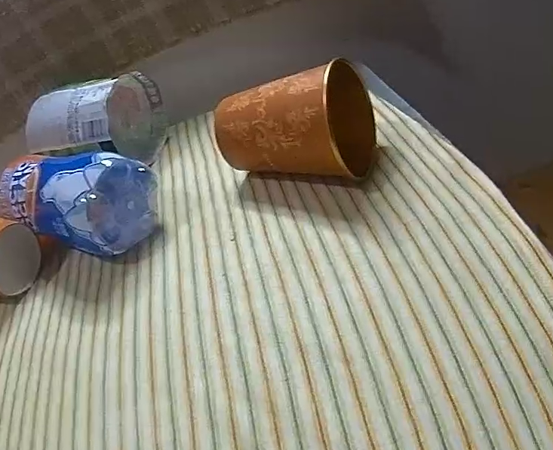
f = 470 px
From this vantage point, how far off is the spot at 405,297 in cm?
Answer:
around 21.9 cm
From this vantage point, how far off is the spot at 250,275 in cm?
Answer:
around 25.3 cm
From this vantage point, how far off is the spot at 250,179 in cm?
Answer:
around 32.0 cm
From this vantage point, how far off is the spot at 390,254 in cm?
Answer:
around 24.0 cm
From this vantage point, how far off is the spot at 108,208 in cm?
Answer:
around 26.4 cm
